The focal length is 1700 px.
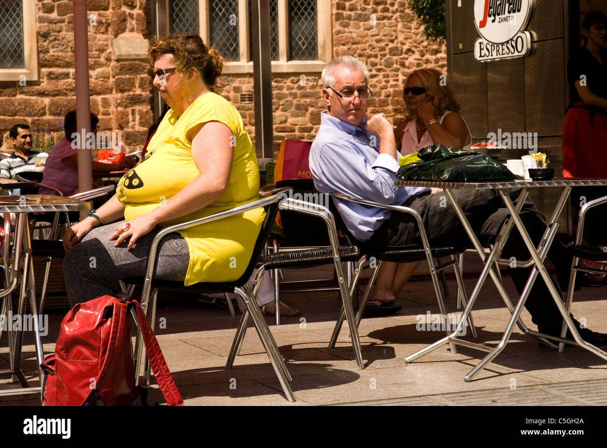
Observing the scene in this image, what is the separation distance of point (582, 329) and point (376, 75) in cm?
2779

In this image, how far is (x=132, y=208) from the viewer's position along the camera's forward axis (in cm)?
686

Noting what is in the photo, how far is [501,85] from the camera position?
17.4 meters

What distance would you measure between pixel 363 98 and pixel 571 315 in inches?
63.6

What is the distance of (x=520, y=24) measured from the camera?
1684 centimetres

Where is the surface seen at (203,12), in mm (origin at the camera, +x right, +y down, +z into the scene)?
(-1956, -4145, 33281)

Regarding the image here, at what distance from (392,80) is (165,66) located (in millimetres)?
29246

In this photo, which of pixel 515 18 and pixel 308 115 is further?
pixel 308 115

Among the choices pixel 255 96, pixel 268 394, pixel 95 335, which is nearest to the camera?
pixel 95 335

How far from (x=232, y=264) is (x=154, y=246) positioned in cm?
39

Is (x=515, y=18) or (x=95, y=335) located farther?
(x=515, y=18)

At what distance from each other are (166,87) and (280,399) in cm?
136

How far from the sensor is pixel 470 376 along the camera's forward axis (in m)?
7.26

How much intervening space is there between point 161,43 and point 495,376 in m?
2.07

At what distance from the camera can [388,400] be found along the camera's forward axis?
22.0 ft

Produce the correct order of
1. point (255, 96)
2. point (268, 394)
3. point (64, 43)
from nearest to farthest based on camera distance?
point (268, 394), point (255, 96), point (64, 43)

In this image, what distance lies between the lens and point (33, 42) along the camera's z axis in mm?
31422

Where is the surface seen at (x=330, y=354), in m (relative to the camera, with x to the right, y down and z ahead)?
(0.14, 0.66, 8.53)

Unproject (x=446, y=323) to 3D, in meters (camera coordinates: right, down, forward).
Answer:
(0.70, 0.49, 8.31)

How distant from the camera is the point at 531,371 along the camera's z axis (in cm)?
759

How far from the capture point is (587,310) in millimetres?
10398

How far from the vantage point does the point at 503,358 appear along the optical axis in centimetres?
810

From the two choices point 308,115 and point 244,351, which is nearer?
point 244,351
